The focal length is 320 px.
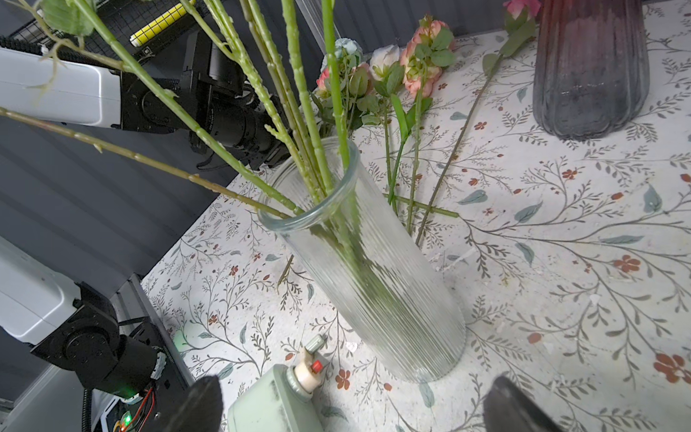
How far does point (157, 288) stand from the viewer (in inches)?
23.64

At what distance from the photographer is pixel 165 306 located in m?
0.548

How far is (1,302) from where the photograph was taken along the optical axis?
32.2 centimetres

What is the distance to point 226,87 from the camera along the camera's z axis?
406mm

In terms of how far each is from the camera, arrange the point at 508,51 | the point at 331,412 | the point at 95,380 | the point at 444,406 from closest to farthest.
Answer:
the point at 444,406 < the point at 331,412 < the point at 95,380 < the point at 508,51

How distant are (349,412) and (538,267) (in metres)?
0.211

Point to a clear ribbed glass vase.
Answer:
(373, 271)

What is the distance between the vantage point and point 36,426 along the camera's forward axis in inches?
20.51

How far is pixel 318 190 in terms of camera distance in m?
0.194

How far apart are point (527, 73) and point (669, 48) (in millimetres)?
147

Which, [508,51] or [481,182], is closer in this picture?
[481,182]

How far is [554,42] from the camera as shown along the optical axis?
11.59 inches

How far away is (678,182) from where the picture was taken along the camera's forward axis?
0.267 meters

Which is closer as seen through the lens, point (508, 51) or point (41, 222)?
point (508, 51)

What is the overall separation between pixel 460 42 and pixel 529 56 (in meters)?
0.166

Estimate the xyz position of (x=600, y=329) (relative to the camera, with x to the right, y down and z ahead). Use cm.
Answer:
(19.3, 8.0, 23.4)

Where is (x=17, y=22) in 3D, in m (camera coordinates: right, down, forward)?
(-0.514, -0.285, 0.508)

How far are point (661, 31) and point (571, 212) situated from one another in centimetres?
27.9

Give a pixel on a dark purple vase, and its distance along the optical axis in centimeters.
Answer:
[587,37], 27.3 centimeters
